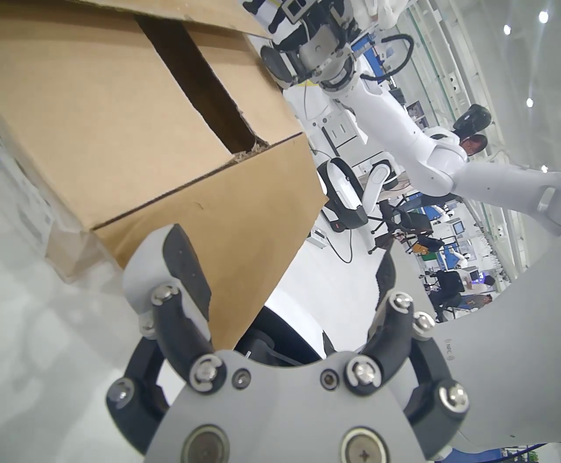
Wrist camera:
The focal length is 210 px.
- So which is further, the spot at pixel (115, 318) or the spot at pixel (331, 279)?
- The spot at pixel (331, 279) is the more distant one.
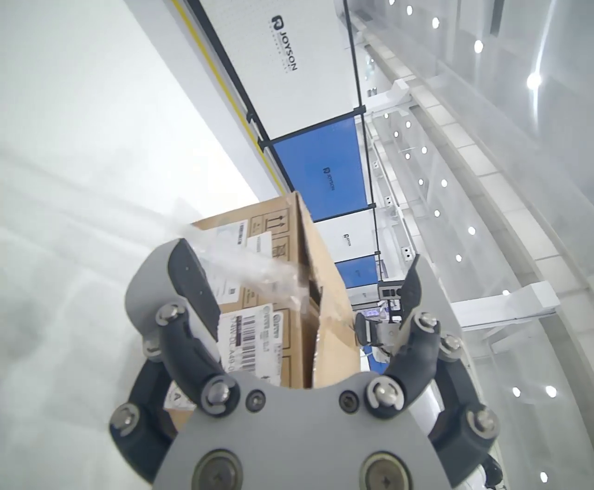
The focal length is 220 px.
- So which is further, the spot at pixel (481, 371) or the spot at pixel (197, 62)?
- The spot at pixel (481, 371) is the more distant one.
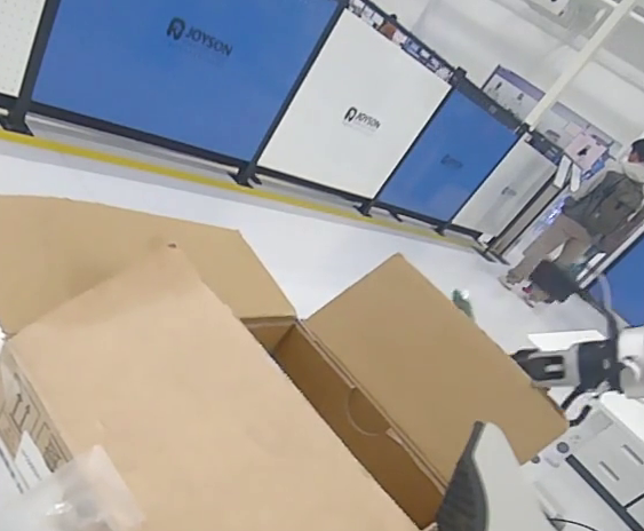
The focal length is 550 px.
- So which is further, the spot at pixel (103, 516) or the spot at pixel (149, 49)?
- The spot at pixel (149, 49) is the more distant one.
